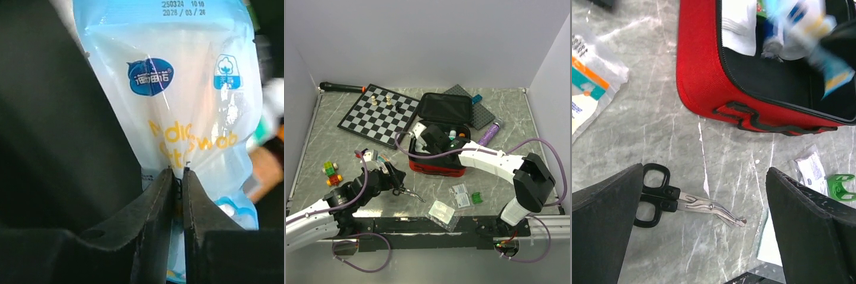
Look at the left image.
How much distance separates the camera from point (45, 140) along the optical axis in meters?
0.222

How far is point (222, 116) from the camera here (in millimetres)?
138

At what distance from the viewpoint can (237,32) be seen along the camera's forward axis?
0.135 meters

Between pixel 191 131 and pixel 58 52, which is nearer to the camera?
pixel 191 131

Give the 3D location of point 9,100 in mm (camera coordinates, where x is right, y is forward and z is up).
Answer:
(-82, 208, 26)

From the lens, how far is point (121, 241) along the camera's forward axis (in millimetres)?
71

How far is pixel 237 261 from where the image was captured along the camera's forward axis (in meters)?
0.031

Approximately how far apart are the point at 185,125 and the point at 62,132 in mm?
117

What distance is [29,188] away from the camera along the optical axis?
223mm

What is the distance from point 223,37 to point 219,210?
0.079 meters

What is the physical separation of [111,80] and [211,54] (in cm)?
4.4

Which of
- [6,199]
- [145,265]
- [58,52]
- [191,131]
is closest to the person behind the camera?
[145,265]

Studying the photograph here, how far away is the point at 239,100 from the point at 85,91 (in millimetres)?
118

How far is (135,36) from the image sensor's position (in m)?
0.128

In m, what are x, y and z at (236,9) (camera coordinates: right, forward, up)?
(0.042, 0.134, 0.059)

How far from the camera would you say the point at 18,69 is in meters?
0.205

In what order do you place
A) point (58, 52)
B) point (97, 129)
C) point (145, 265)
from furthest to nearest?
point (97, 129), point (58, 52), point (145, 265)

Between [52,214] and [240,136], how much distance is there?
15.2cm

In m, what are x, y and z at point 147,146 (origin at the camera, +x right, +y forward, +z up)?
(0.003, 0.141, -0.002)

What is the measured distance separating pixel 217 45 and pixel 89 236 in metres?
0.096

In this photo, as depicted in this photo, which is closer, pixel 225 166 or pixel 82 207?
pixel 225 166

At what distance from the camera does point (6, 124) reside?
211 mm

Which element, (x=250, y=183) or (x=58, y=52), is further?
(x=250, y=183)
